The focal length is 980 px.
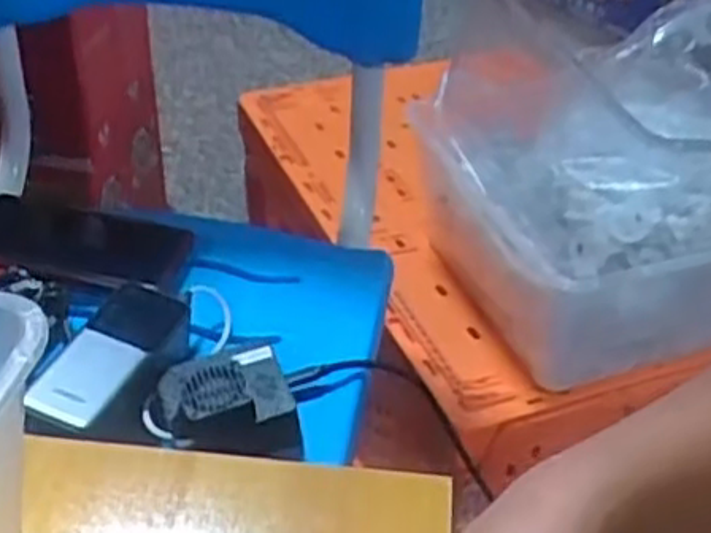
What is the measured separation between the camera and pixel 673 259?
88.1 cm

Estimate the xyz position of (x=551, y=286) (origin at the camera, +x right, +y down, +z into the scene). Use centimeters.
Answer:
(16.9, 1.7, 84.3)

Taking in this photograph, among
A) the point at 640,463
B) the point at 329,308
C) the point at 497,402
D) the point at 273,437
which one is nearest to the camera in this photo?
the point at 640,463

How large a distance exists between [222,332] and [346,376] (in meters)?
0.11

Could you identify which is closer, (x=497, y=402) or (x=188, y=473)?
(x=188, y=473)

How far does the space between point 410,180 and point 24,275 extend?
26.44 inches

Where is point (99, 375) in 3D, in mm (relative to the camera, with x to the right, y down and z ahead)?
(-166, 70, 633)

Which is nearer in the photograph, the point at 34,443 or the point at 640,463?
the point at 640,463

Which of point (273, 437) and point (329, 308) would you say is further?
point (329, 308)

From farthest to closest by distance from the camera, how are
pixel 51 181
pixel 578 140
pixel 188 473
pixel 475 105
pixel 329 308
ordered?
pixel 51 181, pixel 475 105, pixel 578 140, pixel 329 308, pixel 188 473

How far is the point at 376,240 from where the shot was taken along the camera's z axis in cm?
117.2

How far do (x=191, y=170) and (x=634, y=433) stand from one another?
2.02m

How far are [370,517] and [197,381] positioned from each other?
0.18m

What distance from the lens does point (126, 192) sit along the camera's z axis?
5.036 ft

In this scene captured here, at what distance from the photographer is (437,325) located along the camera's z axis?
3.258 feet

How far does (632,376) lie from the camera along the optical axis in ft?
3.13

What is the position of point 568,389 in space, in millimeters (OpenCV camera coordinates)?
(201, 116, 919)

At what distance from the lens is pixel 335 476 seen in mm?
495

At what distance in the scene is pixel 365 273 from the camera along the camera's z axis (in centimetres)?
83.8

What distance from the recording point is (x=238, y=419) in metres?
0.61

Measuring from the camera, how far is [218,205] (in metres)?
2.12

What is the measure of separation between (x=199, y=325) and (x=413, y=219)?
500 millimetres

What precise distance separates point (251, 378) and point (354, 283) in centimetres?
21.7
